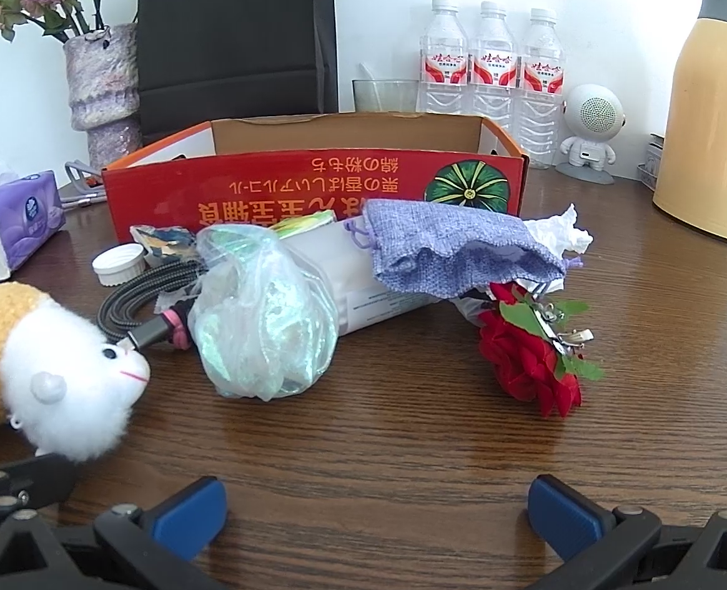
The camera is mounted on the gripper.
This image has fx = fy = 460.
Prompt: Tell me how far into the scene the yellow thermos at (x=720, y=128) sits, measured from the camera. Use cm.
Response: Approximately 36.0 cm.

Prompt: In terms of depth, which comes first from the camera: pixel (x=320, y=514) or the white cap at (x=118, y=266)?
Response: Pixel (x=320, y=514) is in front.

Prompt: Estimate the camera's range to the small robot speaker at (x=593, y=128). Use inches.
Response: Depth: 20.6 in.

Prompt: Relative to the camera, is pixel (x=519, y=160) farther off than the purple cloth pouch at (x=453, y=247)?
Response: yes

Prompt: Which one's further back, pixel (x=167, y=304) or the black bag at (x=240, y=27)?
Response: The black bag at (x=240, y=27) is farther.

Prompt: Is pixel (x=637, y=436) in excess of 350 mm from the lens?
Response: no

